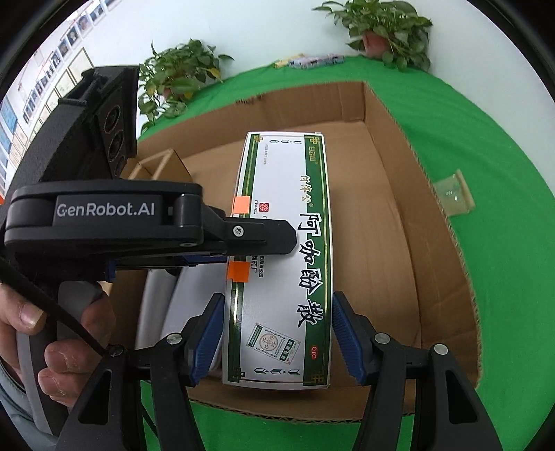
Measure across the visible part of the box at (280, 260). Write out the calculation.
Actual size: about 6.0 cm
Opposite edges: (230, 258), (331, 262)
Size in pixels = sqrt((331 - 230)^2 + (262 - 258)^2) = 101 px
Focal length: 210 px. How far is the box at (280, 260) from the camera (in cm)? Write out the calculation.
Depth = focal length * actual size / size in pixels = 210 * 6.0 / 101 = 12.5 cm
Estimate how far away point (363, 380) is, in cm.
6.3
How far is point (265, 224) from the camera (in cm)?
11.5
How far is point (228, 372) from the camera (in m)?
0.10
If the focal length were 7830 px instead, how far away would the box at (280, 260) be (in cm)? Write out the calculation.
Depth = focal length * actual size / size in pixels = 7830 * 6.0 / 101 = 465.1 cm
